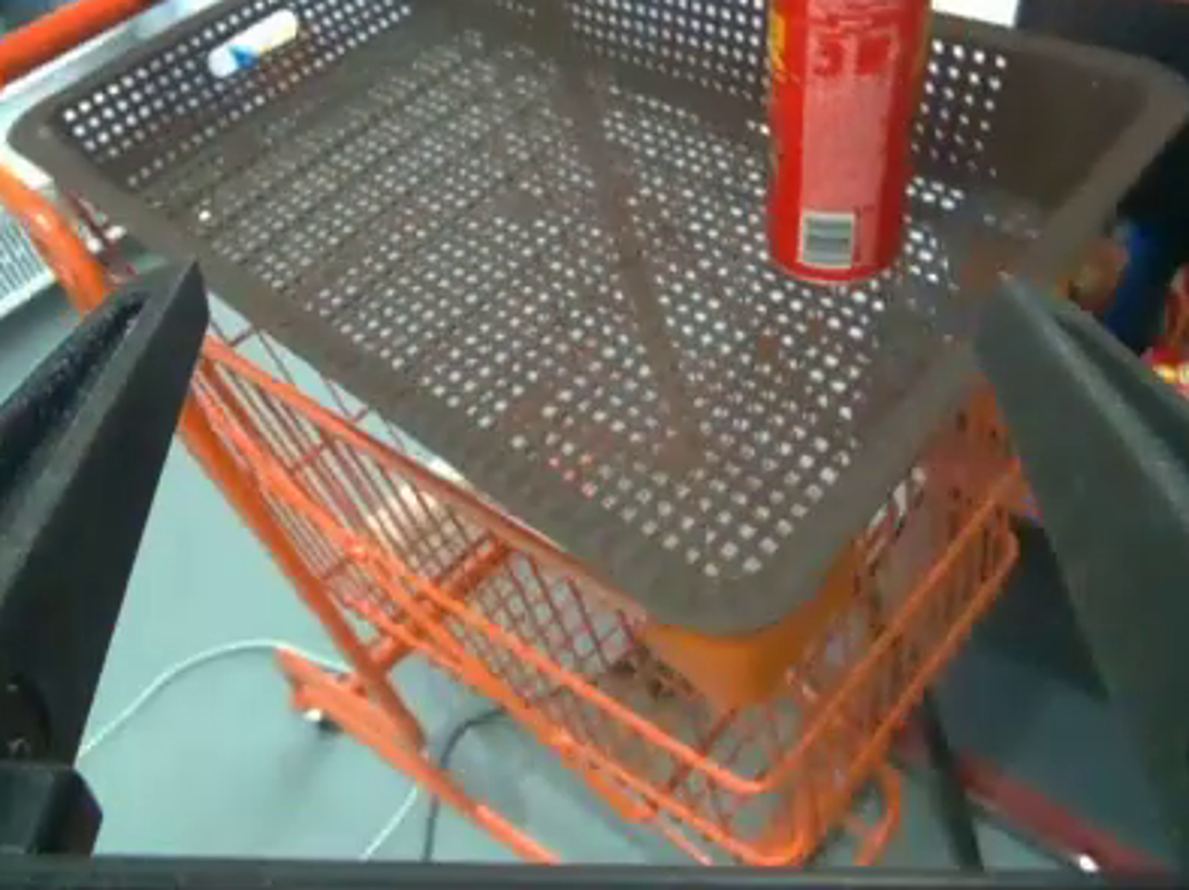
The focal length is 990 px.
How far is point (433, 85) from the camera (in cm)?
65.5
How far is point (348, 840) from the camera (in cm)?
103.9
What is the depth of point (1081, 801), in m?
0.928
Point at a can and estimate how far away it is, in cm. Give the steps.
Pixel: (849, 49)
Edges: (770, 53), (924, 56)
Span in the image = √((924 - 770)² + (56 - 53)²) = 154 px
Physical span ≈ 6.0 cm
Distance from the camera = focal length × physical span / span in the image = 990 × 6.0 / 154 = 38.6 cm
